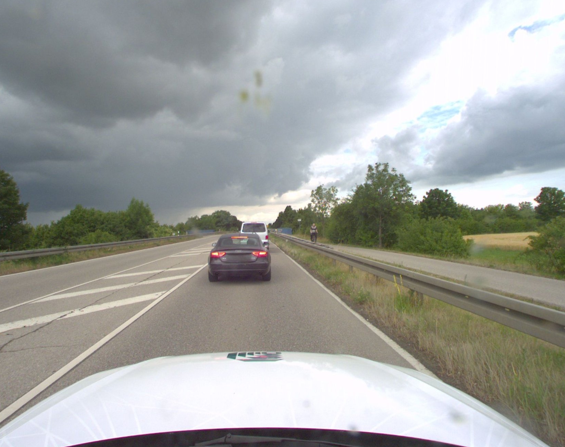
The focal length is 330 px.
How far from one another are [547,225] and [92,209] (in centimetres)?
3906

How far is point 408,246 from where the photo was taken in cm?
2085

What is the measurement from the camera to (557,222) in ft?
40.9

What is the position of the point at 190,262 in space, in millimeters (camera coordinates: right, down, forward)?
(-4306, 1776, 14970)

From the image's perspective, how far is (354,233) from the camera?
28.3 metres

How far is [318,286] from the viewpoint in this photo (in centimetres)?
867

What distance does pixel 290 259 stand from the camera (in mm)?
16048

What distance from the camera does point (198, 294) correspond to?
25.0ft

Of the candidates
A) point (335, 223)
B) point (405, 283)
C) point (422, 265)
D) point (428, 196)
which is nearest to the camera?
point (405, 283)

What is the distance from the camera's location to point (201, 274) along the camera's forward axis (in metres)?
10.9

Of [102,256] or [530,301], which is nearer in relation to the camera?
[530,301]

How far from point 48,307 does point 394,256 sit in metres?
14.9

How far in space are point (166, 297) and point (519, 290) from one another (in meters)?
8.12

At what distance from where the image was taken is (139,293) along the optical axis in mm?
7669

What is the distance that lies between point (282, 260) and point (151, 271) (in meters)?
6.22

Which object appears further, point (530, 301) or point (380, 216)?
point (380, 216)

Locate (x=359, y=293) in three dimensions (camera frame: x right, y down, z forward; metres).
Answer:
(1.49, 1.37, 6.78)

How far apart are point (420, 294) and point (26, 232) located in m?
30.9

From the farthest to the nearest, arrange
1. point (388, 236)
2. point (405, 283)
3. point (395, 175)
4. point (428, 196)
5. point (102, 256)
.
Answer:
point (428, 196) > point (388, 236) > point (395, 175) > point (102, 256) > point (405, 283)

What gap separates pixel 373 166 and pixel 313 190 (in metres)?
16.2

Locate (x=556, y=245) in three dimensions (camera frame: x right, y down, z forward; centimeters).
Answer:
(888, 71, 1188)

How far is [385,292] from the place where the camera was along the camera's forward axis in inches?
263

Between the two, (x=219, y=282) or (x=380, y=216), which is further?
(x=380, y=216)
